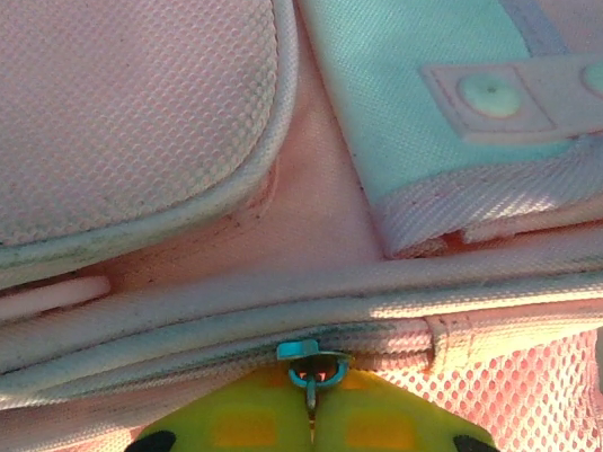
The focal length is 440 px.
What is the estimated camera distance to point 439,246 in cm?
8.5

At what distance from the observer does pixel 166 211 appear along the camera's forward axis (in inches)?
3.31

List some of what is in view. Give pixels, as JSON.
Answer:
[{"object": "backpack", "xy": [115, 91]}]

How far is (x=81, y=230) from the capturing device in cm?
8.1

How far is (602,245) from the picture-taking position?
0.279ft

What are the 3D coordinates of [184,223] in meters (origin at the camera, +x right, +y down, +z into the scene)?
(-0.023, 0.000, 0.085)

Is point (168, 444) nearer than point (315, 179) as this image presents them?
Yes

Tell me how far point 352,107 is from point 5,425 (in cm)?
9.7

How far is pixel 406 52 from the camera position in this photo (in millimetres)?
104

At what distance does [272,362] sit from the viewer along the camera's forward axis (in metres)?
0.084

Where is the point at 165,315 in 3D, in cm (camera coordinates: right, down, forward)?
(-2.5, 1.6, 7.9)

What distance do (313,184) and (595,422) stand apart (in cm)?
9.7

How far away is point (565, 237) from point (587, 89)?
4.0cm

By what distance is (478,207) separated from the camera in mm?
83

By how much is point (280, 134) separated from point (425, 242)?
37 mm

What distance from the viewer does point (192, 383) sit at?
0.284ft

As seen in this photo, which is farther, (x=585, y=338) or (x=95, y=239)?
(x=585, y=338)

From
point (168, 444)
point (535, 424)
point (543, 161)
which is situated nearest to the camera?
point (168, 444)
